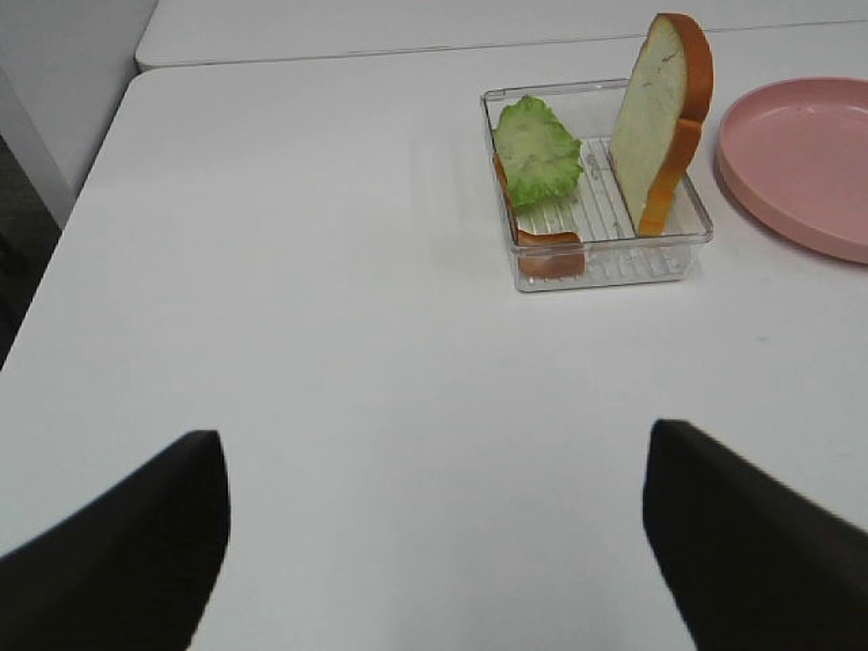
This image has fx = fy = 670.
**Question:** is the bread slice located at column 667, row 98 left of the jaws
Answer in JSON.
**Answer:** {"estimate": false}

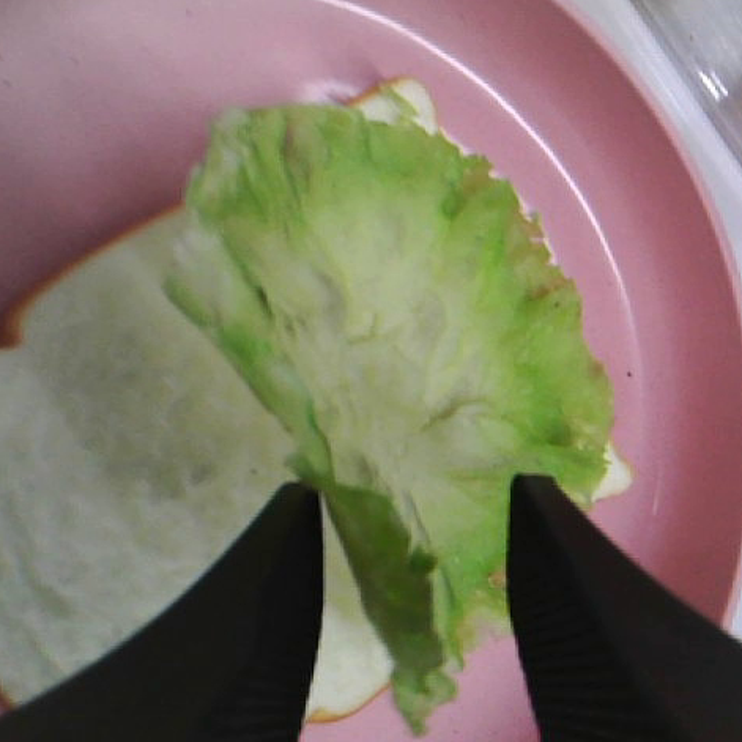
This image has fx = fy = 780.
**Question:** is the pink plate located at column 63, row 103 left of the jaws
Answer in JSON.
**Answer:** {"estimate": true}

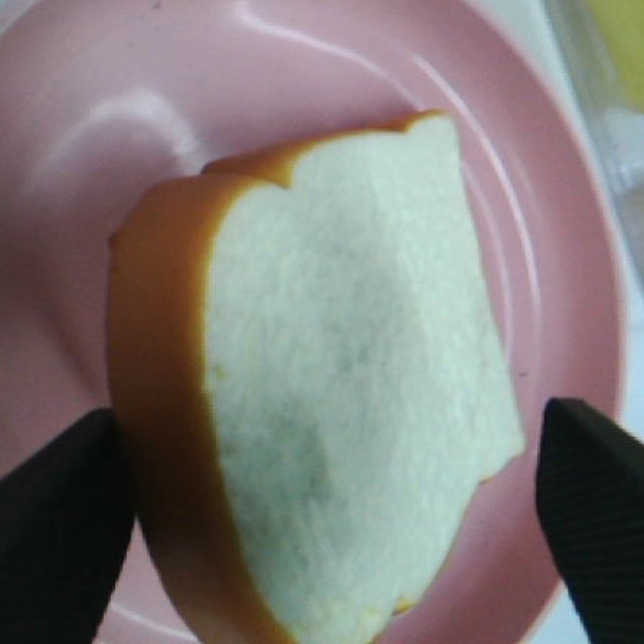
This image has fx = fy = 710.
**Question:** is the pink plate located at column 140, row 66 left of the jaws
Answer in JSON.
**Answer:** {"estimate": true}

